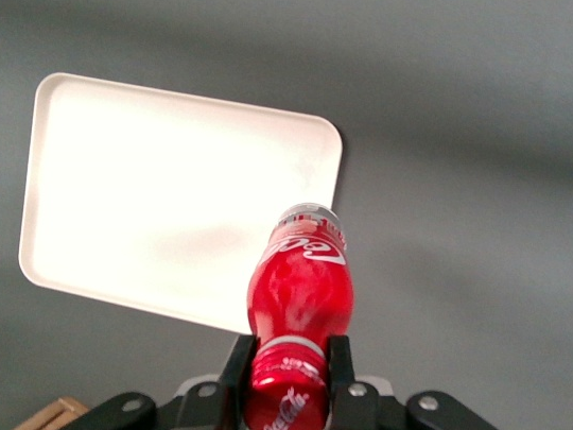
> What's the straight distance from the tray near (158, 207) over to the coke bottle near (298, 296)?
~38.2cm
> Not the pixel distance, the real one: how far is the surface at (229, 408) from the surface at (124, 217)?
~45.2cm
> Depth estimate for the coke bottle near (298, 296), please.
~17.1cm
> How far does the camera sit from the surface at (500, 48)?
~43.5cm
